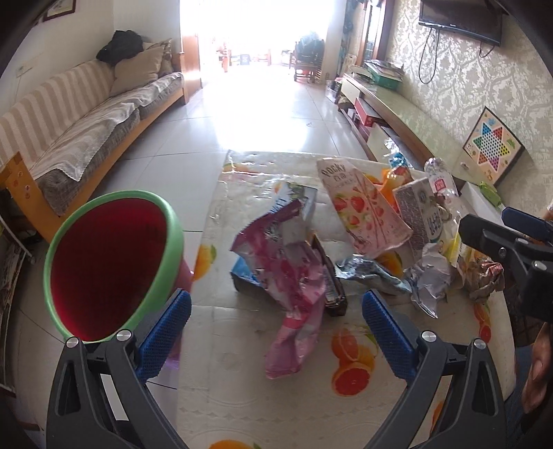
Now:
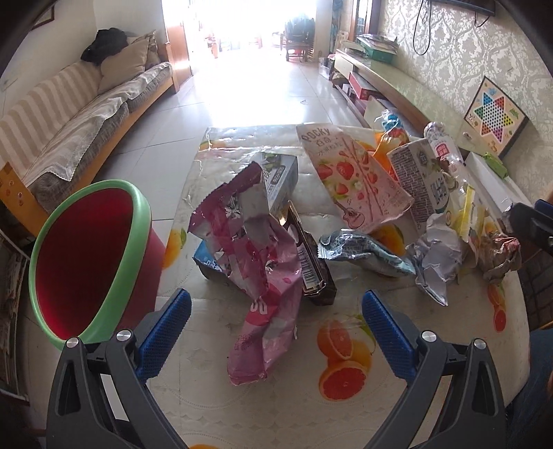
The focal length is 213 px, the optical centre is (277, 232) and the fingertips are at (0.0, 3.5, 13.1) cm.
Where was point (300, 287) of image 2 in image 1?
[323, 300]
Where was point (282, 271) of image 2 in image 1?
[312, 286]
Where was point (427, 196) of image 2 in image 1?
[424, 228]
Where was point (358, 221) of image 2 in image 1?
[367, 248]
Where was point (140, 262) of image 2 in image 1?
[176, 273]
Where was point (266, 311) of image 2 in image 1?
[300, 317]
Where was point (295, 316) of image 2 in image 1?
[319, 323]
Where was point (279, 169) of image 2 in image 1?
[303, 200]
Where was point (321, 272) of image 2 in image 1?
[340, 288]
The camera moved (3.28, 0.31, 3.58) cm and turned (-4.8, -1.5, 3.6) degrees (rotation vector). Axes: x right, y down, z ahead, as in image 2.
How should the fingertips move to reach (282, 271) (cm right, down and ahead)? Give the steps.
Match in image 1: (312, 286)
Lens distortion: small
With the camera's turn undone = (312, 286) rotated by (4.8, 1.5, -3.6) degrees = (320, 265)
Parallax in x = 320 − 282 = 38 px
Pixels from centre = 320 − 277 = 43 px
Depth = (focal length × move right − pixels from centre × move ahead) ÷ parallax = (213 × 3.28 − 43 × 3.58) ÷ 38 = (698.64 − 153.94) ÷ 38 = 544.7 ÷ 38 = 14.3 cm
Right of the camera = (x − centre x) × depth ÷ focal length = (282 − 277) × 14.3 ÷ 213 = 0.3 cm
Down from the camera = (y − centre y) × depth ÷ focal length = (271 − 232) × 14.3 ÷ 213 = 2.6 cm
From the fingertips = (right, down, depth) − fingertips = (0.3, 2.6, 14.3) − (0.0, 3.5, 13.1) = (0.3, -0.9, 1.2) cm
Between the fingers? maybe
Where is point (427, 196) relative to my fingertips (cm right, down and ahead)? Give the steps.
Match in image 1: (424, 228)
Lens distortion: too large to triangulate
Depth by eye ≈ 18.5 cm
Right of the camera ≈ 16.2 cm
Down from the camera ≈ -3.9 cm
From the fingertips = (right, down, depth) − fingertips = (16.2, -3.9, 18.5) − (0.0, 3.5, 13.1) = (16.2, -7.4, 5.4) cm
Between the fingers? no
